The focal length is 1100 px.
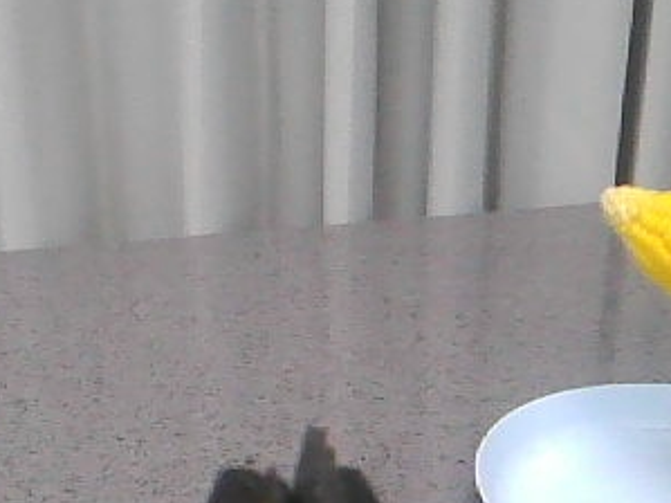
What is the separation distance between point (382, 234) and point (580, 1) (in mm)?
234

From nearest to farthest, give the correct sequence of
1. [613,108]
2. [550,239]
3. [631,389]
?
[631,389]
[550,239]
[613,108]

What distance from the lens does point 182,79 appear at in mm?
791

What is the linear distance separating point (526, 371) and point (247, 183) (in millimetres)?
319

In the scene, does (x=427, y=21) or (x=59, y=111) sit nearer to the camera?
(x=59, y=111)

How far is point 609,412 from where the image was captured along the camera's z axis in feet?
1.730

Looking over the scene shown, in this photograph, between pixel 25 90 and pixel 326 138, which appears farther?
pixel 326 138

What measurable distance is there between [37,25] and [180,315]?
0.236 m

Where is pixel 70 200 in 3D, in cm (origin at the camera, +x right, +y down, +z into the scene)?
(-19.6, -3.7, 80.9)

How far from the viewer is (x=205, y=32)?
778mm

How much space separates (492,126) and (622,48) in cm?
11.5

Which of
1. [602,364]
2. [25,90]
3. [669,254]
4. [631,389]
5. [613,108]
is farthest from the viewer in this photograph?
[613,108]

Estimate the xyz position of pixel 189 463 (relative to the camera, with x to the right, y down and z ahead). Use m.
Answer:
(-0.068, 0.099, 0.506)

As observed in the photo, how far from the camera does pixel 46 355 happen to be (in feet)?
2.033

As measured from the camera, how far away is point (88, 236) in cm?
82.7

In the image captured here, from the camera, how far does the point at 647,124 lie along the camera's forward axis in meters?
0.907

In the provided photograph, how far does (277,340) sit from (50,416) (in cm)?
14.6

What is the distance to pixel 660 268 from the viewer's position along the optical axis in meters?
0.445

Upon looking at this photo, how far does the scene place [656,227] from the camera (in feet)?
1.464

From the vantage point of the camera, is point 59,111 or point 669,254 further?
point 59,111

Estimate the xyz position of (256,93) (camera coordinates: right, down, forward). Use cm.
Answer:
(-5.9, -11.8, 82.5)

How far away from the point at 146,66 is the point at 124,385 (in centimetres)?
29.2

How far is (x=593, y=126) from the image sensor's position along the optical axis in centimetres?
88.8
